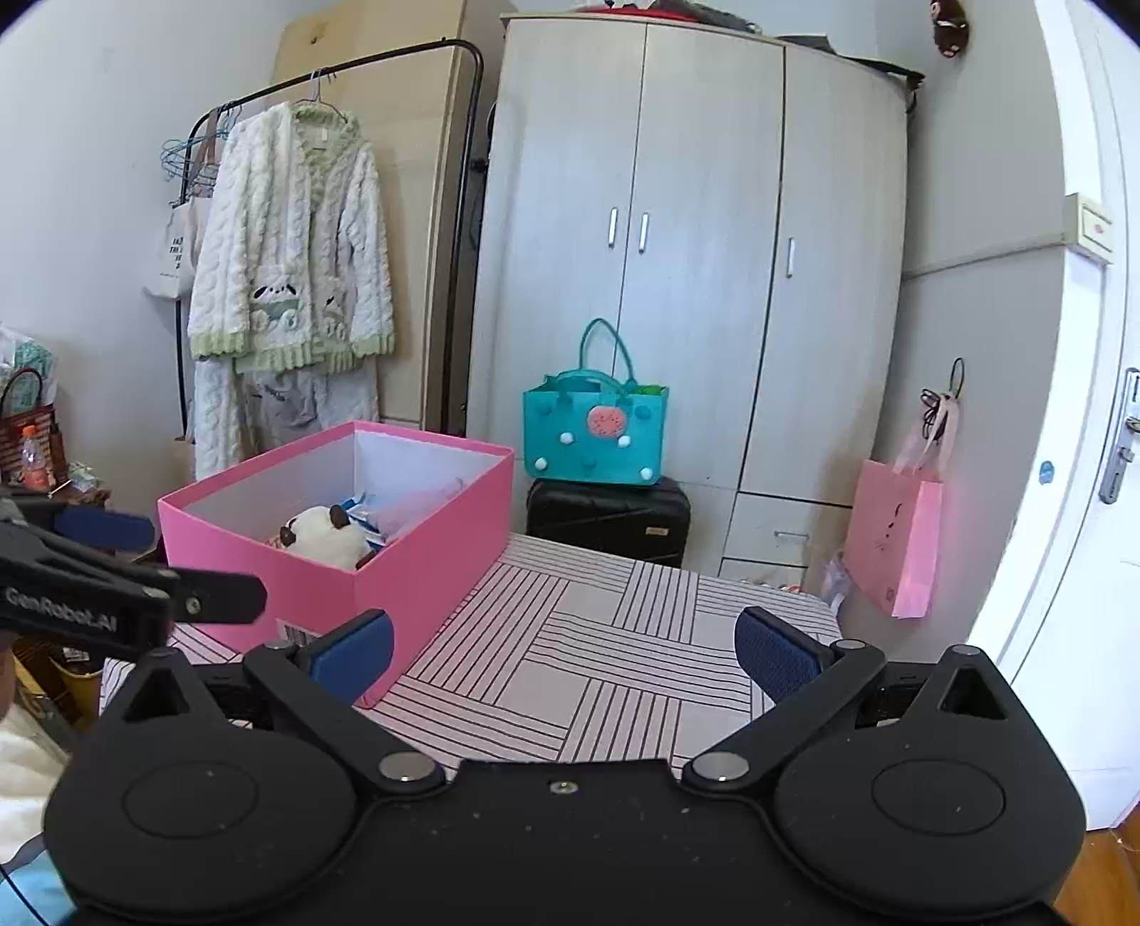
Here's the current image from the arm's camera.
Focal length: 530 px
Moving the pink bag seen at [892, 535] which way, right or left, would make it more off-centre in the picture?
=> Right.
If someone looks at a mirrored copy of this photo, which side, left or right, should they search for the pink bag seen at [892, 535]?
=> Left.
